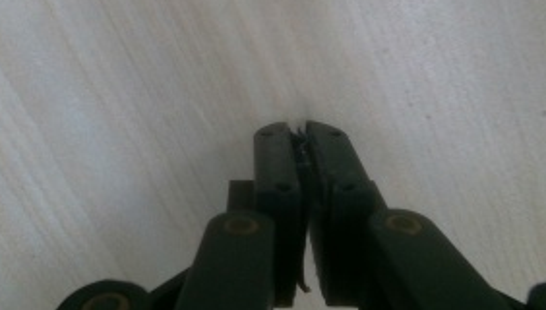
### i need the depth for the tabletop located at (88, 41)
Measure in centimeters. A rough figure will do.
11cm

### distance from camera to pixel (273, 24)? Measure in centimeters. A rough figure will do.
11cm

### distance from camera to pixel (124, 208)? Measure in centimeters. A rough figure will do.
12cm

